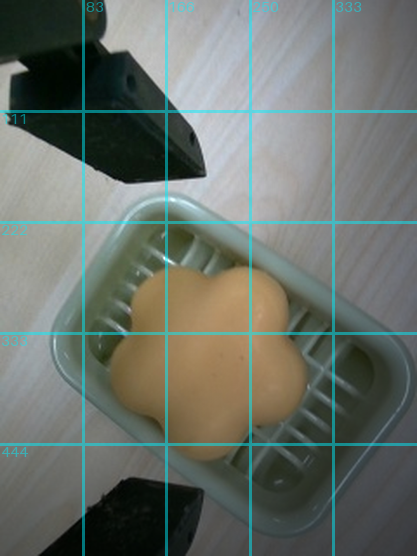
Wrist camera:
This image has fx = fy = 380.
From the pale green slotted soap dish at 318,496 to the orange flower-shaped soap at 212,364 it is 7 cm.
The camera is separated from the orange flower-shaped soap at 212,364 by 11 cm.
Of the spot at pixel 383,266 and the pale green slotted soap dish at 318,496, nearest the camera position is the pale green slotted soap dish at 318,496.
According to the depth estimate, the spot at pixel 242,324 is 11 cm from the camera.
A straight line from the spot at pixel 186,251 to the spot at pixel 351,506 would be 13 cm long.
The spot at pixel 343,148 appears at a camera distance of 17 cm.
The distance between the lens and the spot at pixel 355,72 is 17 cm.
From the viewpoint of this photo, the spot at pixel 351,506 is 16 cm away.
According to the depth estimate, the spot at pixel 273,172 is 17 cm from the camera.
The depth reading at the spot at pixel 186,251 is 16 cm.
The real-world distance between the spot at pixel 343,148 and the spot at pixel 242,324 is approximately 10 cm.
